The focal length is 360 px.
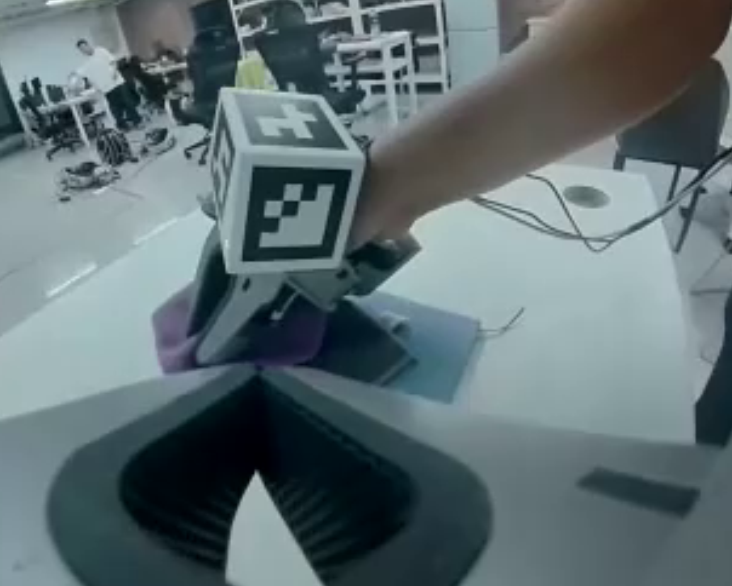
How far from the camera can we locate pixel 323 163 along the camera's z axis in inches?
6.43

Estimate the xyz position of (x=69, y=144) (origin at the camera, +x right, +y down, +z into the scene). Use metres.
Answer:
(-4.333, -2.048, 3.901)

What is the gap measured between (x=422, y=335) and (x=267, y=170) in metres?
0.199

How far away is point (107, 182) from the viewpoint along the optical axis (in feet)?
8.819

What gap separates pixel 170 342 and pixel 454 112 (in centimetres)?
27.0

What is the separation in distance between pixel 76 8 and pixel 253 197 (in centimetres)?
693.7

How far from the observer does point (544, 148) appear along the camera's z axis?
0.670ft

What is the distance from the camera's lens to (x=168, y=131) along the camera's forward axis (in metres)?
3.434

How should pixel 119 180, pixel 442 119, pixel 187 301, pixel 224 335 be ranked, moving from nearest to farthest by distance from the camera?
pixel 442 119, pixel 224 335, pixel 187 301, pixel 119 180

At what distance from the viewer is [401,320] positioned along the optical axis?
1.036 feet

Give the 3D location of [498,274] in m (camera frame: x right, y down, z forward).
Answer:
(0.127, -0.014, 0.363)

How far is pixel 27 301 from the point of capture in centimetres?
150.9

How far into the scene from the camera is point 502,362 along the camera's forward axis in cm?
29.2

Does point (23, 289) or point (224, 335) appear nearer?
point (224, 335)

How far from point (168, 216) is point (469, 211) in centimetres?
225.7

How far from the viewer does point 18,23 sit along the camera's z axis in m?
2.832

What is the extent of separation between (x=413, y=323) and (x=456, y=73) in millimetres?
4235

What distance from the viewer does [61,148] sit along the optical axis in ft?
12.840

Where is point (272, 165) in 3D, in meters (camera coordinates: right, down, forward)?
(-0.040, -0.056, 0.151)

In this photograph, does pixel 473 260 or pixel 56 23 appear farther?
pixel 56 23

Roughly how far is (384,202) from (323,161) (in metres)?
0.059

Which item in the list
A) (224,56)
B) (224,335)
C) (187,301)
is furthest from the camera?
(224,56)

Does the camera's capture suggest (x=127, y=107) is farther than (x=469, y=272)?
Yes
